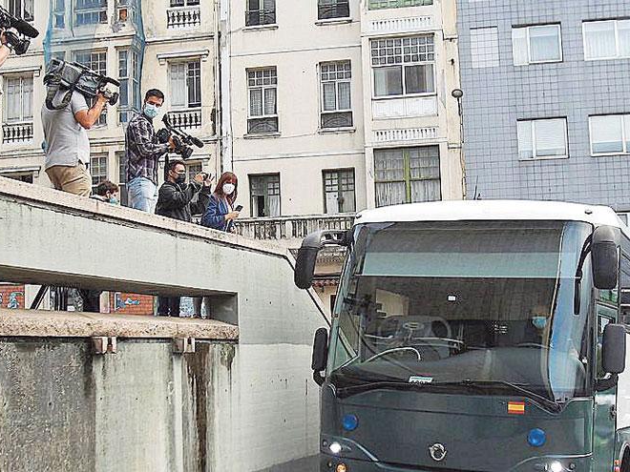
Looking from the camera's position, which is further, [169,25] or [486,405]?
[169,25]

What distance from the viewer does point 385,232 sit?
1010 cm

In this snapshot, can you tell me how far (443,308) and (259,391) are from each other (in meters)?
3.75

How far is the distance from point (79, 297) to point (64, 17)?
117 inches

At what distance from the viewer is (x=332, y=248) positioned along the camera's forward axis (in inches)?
1224

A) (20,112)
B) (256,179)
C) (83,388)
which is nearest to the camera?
(83,388)

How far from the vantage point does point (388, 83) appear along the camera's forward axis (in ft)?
103

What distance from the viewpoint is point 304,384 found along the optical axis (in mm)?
13976

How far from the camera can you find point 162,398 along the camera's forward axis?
10202mm

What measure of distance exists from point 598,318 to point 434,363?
146 cm

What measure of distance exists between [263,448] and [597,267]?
5098 millimetres

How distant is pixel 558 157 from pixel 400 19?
6.21 m

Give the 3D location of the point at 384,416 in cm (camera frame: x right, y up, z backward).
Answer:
(60, -155, -934)

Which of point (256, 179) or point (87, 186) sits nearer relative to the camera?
point (87, 186)

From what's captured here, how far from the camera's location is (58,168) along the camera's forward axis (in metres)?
9.84

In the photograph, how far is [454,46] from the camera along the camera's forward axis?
32742 millimetres

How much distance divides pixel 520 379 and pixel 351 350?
5.14ft

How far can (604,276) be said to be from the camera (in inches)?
353

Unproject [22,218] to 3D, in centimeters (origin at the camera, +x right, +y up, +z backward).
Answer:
(-216, 13, -800)

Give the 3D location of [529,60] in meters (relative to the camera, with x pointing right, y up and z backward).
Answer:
(6.42, 5.26, -32.58)

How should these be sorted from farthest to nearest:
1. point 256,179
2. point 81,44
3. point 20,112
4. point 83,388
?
point 256,179 → point 20,112 → point 81,44 → point 83,388

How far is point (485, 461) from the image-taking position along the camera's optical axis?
893 centimetres

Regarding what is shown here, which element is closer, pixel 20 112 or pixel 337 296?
pixel 337 296
